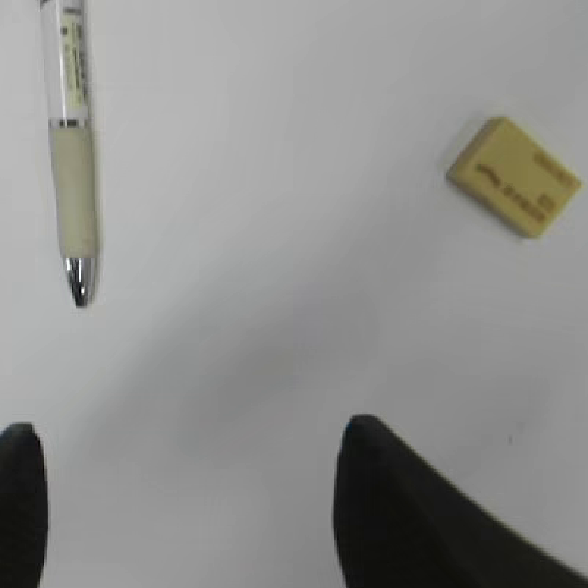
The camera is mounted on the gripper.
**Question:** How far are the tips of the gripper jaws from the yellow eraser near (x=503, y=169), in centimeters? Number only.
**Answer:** 14.2

